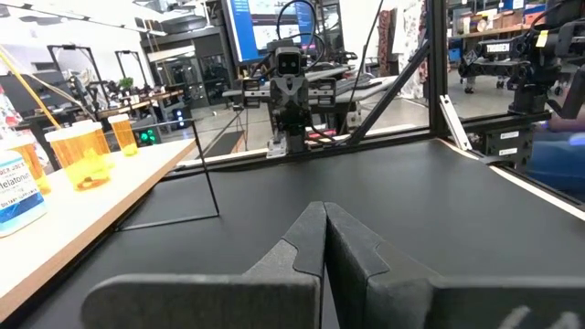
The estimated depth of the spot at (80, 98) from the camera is 169.1 inches.
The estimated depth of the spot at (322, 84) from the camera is 23.4 inches.
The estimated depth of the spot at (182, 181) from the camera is 29.5 inches.
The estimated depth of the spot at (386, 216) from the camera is 17.6 inches.
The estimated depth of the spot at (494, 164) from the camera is 21.4 inches.
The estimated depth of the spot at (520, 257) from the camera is 12.7 inches.
